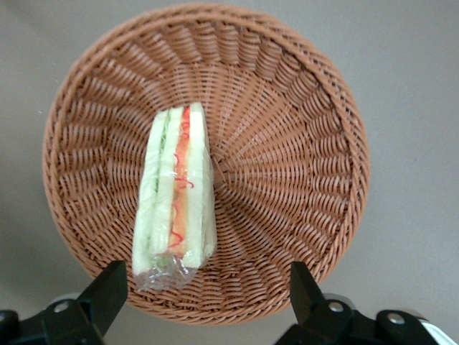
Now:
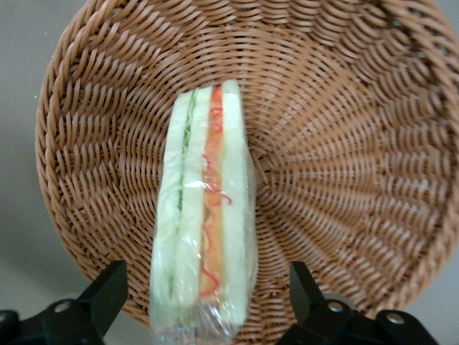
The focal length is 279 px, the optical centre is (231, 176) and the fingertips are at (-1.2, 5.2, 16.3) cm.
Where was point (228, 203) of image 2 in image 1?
[191, 187]
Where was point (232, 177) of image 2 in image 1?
[195, 169]
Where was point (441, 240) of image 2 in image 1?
[348, 219]
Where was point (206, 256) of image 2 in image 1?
[174, 222]
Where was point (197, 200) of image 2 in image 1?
[169, 185]
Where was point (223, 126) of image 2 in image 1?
[189, 134]
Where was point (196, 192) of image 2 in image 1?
[168, 179]
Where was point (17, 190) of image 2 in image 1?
[16, 189]
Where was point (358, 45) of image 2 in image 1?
[287, 81]
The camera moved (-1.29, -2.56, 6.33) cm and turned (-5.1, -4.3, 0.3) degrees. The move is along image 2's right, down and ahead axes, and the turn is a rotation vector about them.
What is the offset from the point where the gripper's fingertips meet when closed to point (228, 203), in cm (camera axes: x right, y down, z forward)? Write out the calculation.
In image 1: (191, 187)
Lens distortion: small
Without the rotation = (191, 187) rotated by (5.1, 4.3, -0.3) degrees = (212, 162)
Disparity in y = 162 − 203 = -41 px
Pixels from centre = 162 − 176 = -14 px
Depth = (focal length × move down − pixels from centre × move ahead) ÷ disparity = (279 × (-2.56) − (-14) × 6.33) ÷ (-41) = (-714.24 − (-88.62)) ÷ (-41) = -625.62 ÷ (-41) = 15.3 cm
Right of the camera = (x − centre x) × depth ÷ focal length = (228 − 231) × 15.3 ÷ 279 = -0.2 cm
Down from the camera = (y − centre y) × depth ÷ focal length = (203 − 176) × 15.3 ÷ 279 = 1.5 cm
From the fingertips = (right, down, depth) − fingertips = (-0.2, 1.5, 15.3) − (-1.2, 5.2, 16.3) = (1.0, -3.7, -1.0) cm
Between the fingers? no
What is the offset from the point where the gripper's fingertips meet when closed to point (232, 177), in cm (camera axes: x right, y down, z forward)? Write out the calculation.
In image 1: (195, 169)
Lens distortion: small
Without the rotation = (195, 169) rotated by (5.1, 4.3, -0.3) degrees = (216, 144)
Disparity in y = 144 − 177 = -33 px
Pixels from centre = 144 − 176 = -32 px
Depth = (focal length × move down − pixels from centre × move ahead) ÷ disparity = (279 × (-2.56) − (-32) × 6.33) ÷ (-33) = (-714.24 − (-202.56)) ÷ (-33) = -511.68 ÷ (-33) = 15.5 cm
Right of the camera = (x − centre x) × depth ÷ focal length = (232 − 231) × 15.5 ÷ 279 = 0.1 cm
Down from the camera = (y − centre y) × depth ÷ focal length = (177 − 176) × 15.5 ÷ 279 = 0.1 cm
From the fingertips = (right, down, depth) − fingertips = (0.1, 0.1, 15.5) − (-1.2, 5.2, 16.3) = (1.3, -5.1, -0.8) cm
Between the fingers? no
